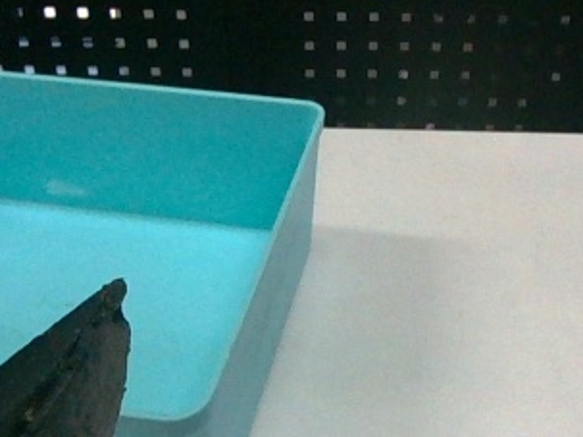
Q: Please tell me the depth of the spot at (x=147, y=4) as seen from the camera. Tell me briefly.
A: Maybe 33.6 in.
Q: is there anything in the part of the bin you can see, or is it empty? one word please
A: empty
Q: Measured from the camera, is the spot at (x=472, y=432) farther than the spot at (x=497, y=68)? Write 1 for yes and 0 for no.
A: 0
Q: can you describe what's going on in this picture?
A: a light blue, open-topped bin sits on a pale, whitish surface, with a dark gripper finger poking in at the lower left. behind it is a black panel with rows of small square holes or spots, and the right side of the surface is clear.
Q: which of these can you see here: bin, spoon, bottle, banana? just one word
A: bin
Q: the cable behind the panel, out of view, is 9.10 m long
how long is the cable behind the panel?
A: the cable behind the panel is 9.10 m long.
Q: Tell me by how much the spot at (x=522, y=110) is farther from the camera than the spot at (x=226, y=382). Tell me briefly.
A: About 22.8 in further away.
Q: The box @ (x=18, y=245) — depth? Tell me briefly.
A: Roughly 20.5 in from the viewpoint.
